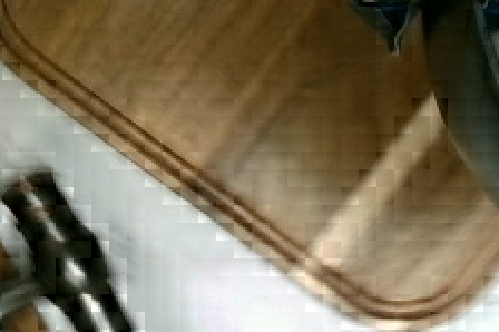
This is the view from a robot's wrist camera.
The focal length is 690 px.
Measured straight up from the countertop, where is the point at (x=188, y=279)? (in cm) 0.0
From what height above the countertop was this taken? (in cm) 35.9
